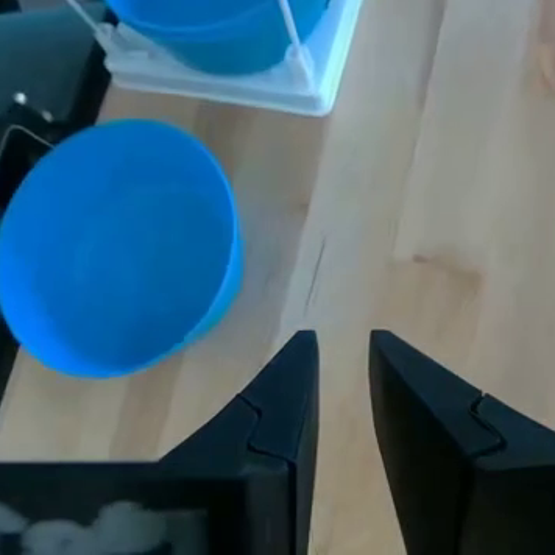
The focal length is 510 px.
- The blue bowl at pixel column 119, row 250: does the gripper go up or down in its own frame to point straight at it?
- down
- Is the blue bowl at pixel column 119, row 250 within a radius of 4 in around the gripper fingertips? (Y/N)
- N
